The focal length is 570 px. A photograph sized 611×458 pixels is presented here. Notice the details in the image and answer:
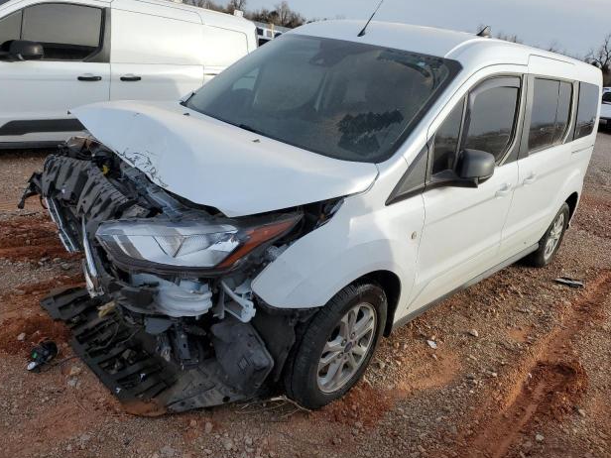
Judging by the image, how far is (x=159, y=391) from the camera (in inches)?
118

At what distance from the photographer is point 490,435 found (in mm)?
3233

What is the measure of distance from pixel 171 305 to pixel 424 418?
5.39 ft

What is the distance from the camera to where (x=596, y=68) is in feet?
18.7

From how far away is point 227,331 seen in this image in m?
2.78

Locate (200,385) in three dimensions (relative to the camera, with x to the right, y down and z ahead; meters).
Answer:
(-0.54, 0.81, 2.98)

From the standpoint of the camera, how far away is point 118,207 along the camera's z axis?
2960mm

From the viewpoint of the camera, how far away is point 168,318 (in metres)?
2.67

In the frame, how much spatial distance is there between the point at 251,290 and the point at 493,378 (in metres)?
2.00

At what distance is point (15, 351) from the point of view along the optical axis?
327 centimetres

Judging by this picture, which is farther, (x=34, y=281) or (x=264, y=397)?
(x=34, y=281)

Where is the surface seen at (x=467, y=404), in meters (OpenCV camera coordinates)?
(0.99, 1.07, 3.49)

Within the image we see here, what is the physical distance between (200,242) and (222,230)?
114mm

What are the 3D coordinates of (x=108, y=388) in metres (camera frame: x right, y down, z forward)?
(-1.02, 0.83, 2.99)

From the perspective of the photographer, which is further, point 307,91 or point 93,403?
point 307,91

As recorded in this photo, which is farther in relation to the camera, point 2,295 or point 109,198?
point 2,295

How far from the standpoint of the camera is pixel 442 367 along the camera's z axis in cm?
384

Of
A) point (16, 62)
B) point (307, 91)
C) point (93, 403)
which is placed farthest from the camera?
point (16, 62)

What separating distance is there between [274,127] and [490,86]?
55.3 inches

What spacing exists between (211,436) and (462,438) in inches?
54.5

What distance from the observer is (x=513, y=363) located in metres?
4.04

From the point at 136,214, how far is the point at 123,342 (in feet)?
2.74

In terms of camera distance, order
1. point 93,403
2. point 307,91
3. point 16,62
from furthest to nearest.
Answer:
point 16,62
point 307,91
point 93,403
